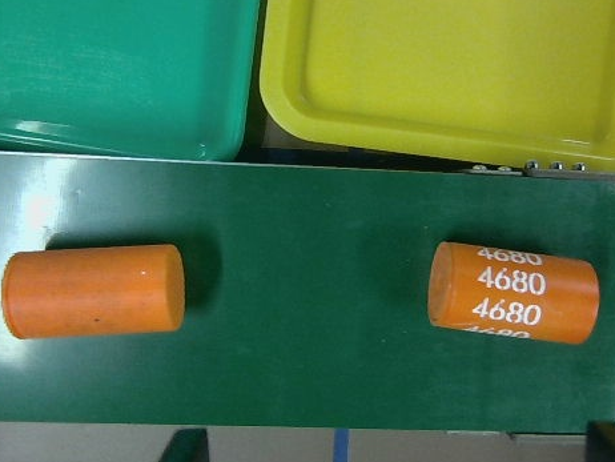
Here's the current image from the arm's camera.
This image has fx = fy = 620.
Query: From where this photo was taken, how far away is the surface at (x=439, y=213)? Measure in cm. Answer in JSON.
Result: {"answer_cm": 34.9}
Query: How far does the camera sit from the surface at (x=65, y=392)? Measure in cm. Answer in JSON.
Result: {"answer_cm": 35.7}
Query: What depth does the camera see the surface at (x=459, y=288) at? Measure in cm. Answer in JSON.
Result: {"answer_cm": 31.6}
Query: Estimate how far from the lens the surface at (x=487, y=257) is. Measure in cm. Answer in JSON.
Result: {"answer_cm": 32.3}
